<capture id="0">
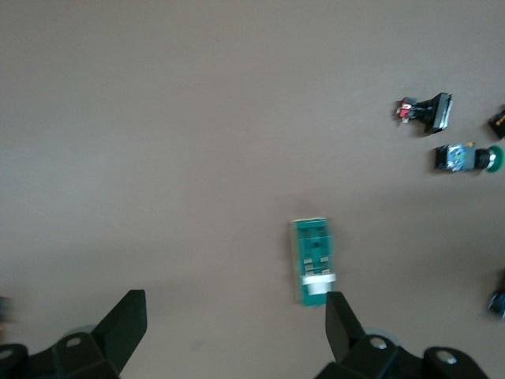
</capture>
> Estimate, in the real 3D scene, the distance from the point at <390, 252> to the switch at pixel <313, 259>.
13.5 centimetres
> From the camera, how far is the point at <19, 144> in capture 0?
42.7 centimetres
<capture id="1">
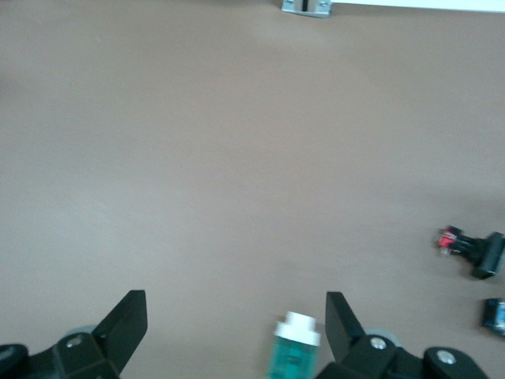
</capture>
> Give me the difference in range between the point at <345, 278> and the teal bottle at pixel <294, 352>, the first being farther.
6.5 centimetres
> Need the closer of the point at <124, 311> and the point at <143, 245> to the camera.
the point at <124, 311>
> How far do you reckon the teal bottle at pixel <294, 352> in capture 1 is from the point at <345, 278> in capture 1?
11.2 centimetres
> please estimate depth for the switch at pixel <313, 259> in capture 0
40.3 centimetres
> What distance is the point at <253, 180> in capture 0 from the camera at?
44.1 centimetres
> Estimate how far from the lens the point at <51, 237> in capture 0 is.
43.5 centimetres
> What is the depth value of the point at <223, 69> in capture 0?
43.2 centimetres
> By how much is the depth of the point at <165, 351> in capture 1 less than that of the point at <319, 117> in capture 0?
7.9 centimetres
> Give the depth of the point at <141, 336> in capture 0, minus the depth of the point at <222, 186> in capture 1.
-27.8 centimetres
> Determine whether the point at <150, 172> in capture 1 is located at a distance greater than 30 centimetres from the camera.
yes
